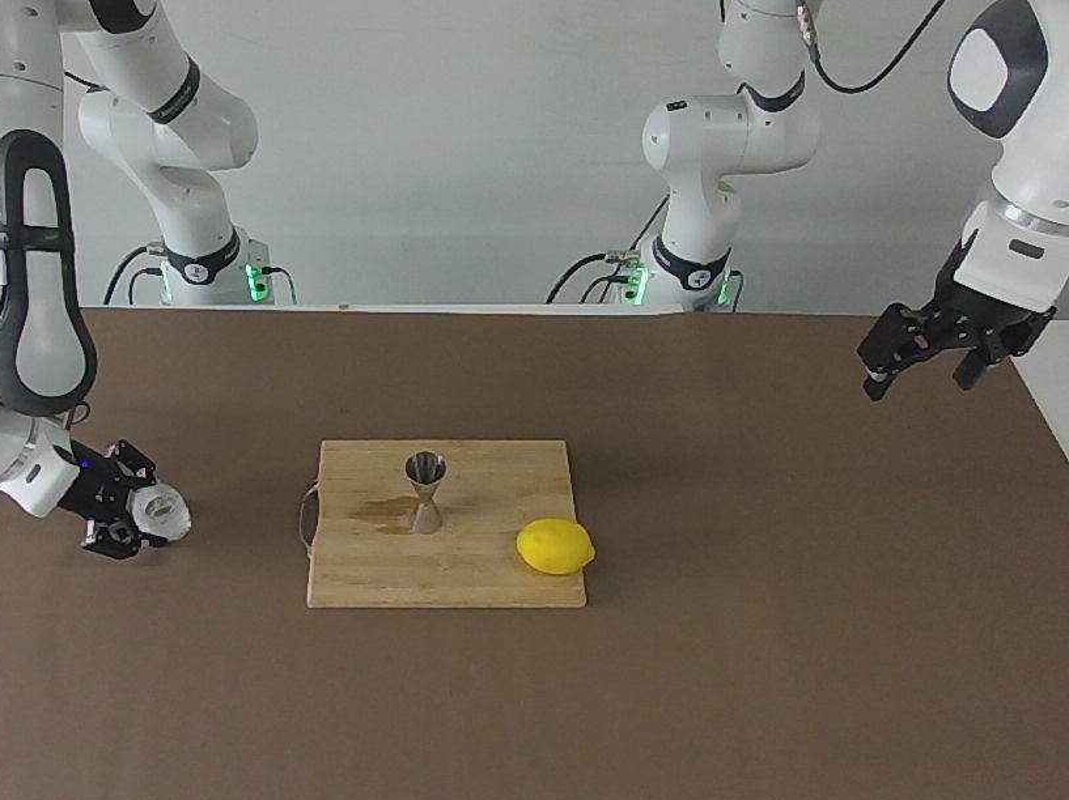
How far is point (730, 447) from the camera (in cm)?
109.9
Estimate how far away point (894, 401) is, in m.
1.15
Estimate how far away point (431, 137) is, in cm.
169.7
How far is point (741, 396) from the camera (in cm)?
114.9
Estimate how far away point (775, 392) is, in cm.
115.2
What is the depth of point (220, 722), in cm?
87.5
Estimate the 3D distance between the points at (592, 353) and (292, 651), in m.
0.62
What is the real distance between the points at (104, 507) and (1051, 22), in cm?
95.2
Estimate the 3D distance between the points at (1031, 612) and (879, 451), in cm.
26.0
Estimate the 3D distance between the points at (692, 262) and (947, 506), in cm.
51.5
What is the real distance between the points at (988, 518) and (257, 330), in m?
1.04
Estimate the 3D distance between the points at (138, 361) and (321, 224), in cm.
81.5
